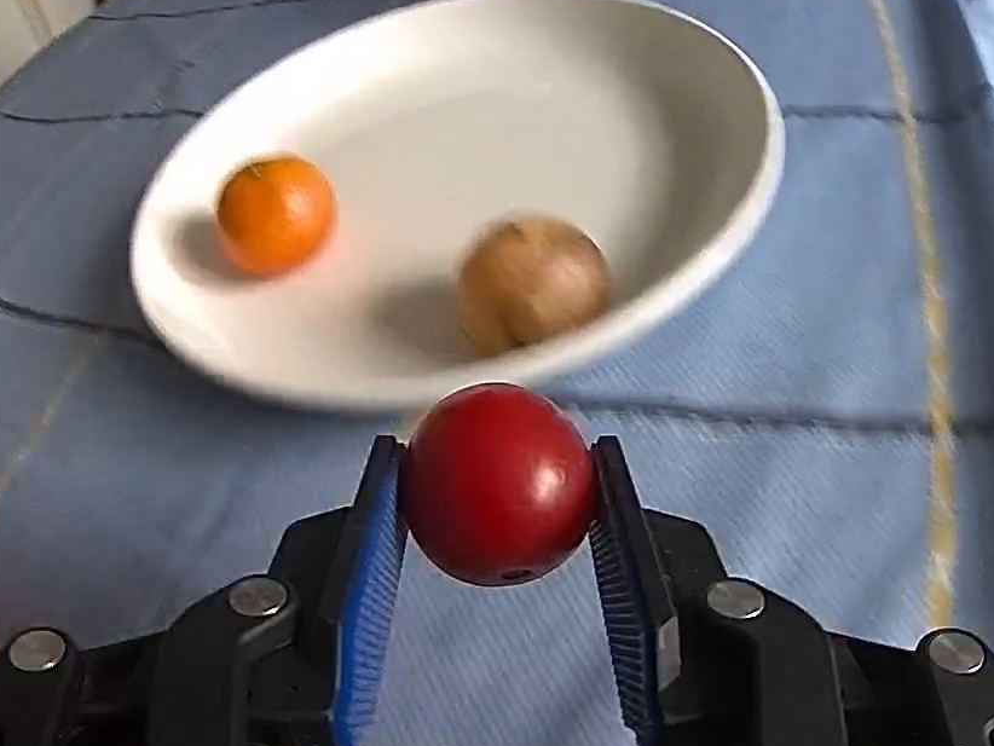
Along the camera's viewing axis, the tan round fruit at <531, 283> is 207mm out.
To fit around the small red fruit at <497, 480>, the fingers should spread 31mm.
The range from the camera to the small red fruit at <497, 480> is 106mm.
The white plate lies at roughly 347mm from the camera.
